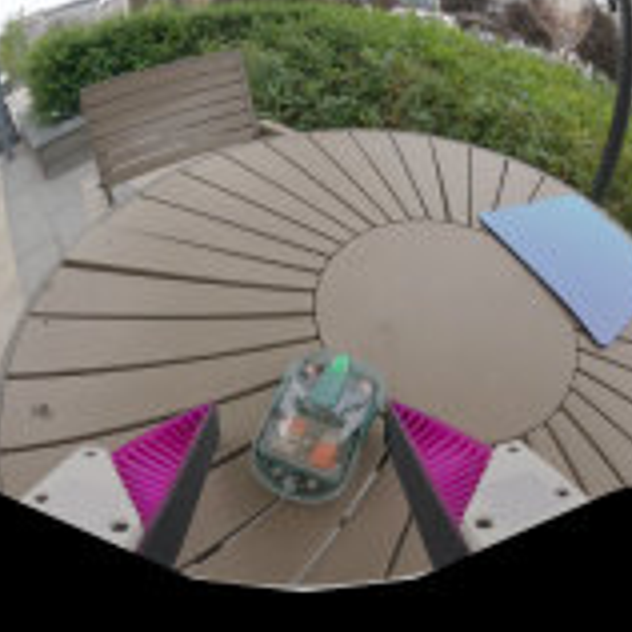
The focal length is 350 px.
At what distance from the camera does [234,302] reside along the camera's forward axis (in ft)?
0.901

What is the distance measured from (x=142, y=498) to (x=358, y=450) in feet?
0.402

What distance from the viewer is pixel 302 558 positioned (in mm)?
153

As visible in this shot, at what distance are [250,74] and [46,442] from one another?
2.429 metres

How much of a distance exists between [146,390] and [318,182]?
310 millimetres

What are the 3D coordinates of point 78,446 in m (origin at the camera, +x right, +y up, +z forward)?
(-0.158, -0.094, 0.183)

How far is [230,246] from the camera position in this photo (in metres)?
0.321

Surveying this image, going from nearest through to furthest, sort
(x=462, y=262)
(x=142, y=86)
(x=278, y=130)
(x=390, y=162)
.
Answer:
1. (x=462, y=262)
2. (x=390, y=162)
3. (x=142, y=86)
4. (x=278, y=130)

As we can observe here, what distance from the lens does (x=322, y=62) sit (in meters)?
1.964

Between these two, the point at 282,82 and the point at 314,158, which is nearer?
the point at 314,158

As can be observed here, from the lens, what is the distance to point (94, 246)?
1.045 ft

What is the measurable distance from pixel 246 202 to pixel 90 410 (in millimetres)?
272

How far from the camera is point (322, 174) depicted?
42.0 centimetres

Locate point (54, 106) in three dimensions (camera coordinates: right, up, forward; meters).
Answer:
(-2.238, 1.700, 1.898)

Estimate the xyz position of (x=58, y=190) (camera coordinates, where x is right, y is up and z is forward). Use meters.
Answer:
(-1.901, 0.865, 1.921)

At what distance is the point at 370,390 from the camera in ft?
0.661

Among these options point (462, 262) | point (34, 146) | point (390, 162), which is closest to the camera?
point (462, 262)

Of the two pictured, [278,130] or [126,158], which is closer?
[126,158]

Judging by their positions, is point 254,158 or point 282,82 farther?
point 282,82

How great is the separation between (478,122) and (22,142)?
5048 mm

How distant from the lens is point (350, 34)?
1982mm

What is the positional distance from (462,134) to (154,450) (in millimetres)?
1836

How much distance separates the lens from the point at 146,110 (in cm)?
71.6
